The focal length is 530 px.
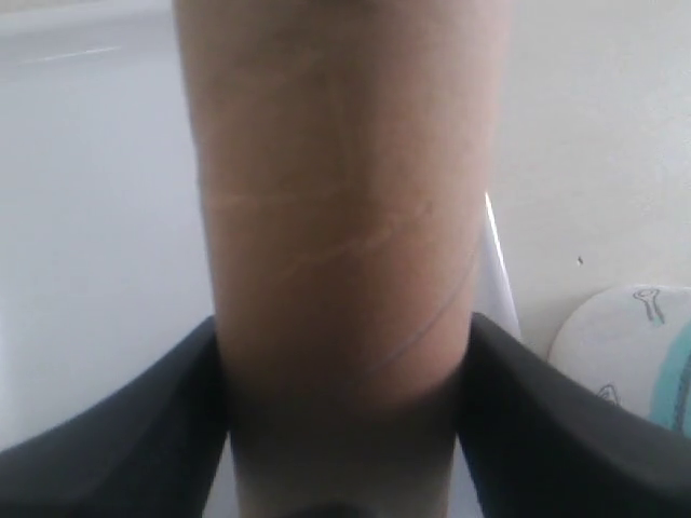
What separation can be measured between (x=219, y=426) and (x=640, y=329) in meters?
0.152

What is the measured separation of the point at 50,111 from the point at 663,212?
251 millimetres

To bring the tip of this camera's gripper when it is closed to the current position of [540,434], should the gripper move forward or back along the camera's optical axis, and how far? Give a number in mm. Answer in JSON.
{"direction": "back", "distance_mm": 37}

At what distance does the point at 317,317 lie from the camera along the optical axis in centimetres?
8.6

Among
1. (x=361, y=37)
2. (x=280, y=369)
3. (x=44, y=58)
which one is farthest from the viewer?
(x=44, y=58)

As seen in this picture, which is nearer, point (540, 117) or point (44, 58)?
point (44, 58)

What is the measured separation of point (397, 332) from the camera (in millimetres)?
89

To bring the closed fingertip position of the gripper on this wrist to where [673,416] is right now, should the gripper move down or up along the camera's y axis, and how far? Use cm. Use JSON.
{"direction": "down", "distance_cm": 2.1}

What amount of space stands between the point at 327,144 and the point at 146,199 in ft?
0.431

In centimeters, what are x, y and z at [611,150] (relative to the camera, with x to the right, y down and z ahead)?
(11.8, -3.7, 23.5)

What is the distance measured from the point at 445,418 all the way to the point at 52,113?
0.169 m

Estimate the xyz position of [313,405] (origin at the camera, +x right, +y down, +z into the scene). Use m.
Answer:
(-0.004, 0.025, 0.078)

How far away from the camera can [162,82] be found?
0.190 metres

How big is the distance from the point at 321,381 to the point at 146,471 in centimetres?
2.8

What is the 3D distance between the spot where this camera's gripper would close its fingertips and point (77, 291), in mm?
112

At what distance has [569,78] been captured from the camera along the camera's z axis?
232 mm

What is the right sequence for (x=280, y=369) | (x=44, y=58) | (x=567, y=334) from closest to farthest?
(x=280, y=369) → (x=44, y=58) → (x=567, y=334)

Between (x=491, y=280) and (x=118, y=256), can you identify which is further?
(x=491, y=280)

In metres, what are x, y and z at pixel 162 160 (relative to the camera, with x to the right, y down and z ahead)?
(-0.064, -0.027, 0.190)

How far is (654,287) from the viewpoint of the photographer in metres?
0.213

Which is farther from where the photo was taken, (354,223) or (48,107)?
(48,107)

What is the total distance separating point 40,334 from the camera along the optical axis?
0.180 m

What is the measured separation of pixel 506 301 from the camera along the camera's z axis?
22.0 cm

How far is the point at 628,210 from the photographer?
23.6 centimetres

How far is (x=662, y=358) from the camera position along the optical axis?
17.0 cm

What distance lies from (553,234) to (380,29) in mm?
180

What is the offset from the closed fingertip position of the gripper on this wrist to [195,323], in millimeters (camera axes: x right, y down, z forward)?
(-55, 0, 72)
